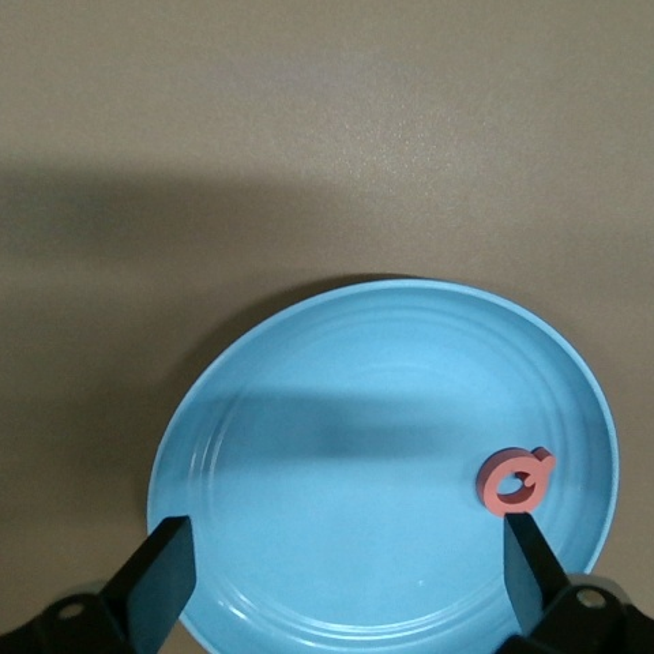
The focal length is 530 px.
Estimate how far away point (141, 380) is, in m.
0.211
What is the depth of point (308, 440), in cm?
22.5
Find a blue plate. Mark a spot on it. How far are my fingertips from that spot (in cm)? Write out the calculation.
Where the fingertips would meet: pixel (349, 520), depth ≈ 16.4 cm
Blue plate: pixel (322, 455), depth ≈ 22.8 cm
Ahead = object depth - fingertip depth = 22.8 - 16.4 = 6.4 cm
Right of the fingertips ≈ -1.6 cm
Down from the fingertips ≈ -0.5 cm
Straight-line distance = √(ahead² + right² + down²) = √(6.4² + (-1.6)² + (-0.5)²) = 6.6 cm
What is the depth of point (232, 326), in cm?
21.2
